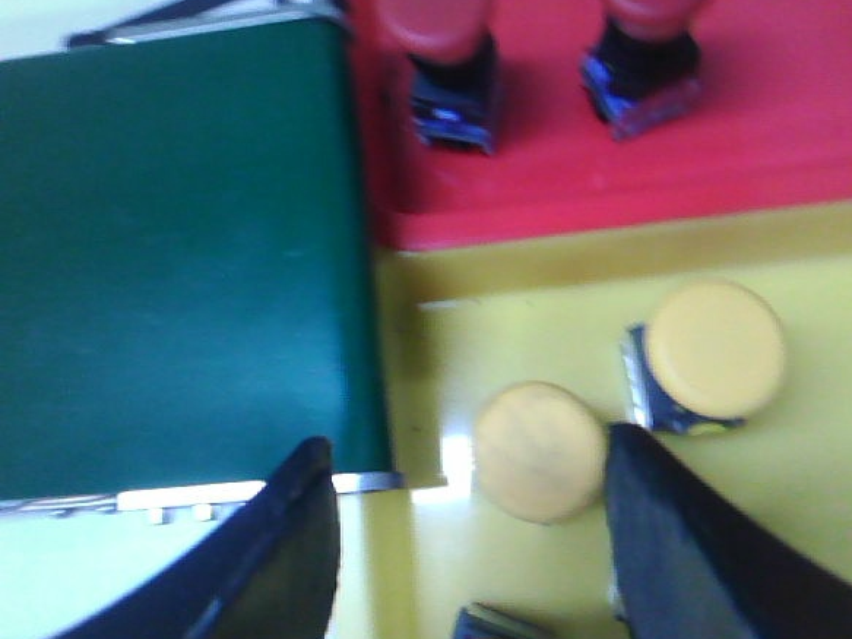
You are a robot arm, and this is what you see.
Operator: To drag the large-looking yellow round button at pixel (716, 351) away from the centre of the photo, which way should it be pulled, left or right?
Robot: Right
Operator: Would the red tray at pixel (816, 110) have to move rightward in the picture to reach its centre?
Robot: No
